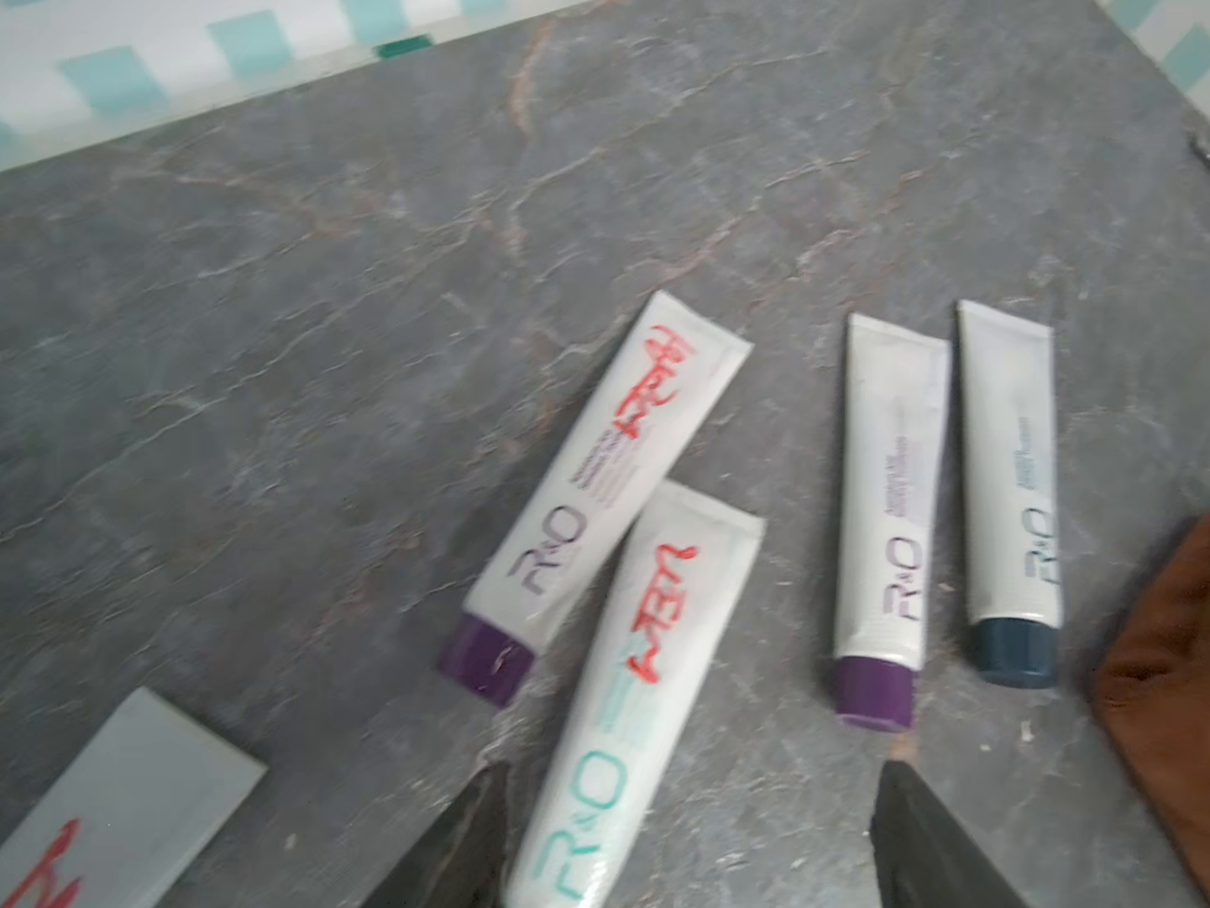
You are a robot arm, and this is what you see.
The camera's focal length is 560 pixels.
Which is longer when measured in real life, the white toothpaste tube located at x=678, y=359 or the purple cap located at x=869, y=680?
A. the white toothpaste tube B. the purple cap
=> A
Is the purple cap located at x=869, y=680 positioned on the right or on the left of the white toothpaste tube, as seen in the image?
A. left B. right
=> B
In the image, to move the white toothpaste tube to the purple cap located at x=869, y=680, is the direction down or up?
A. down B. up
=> A
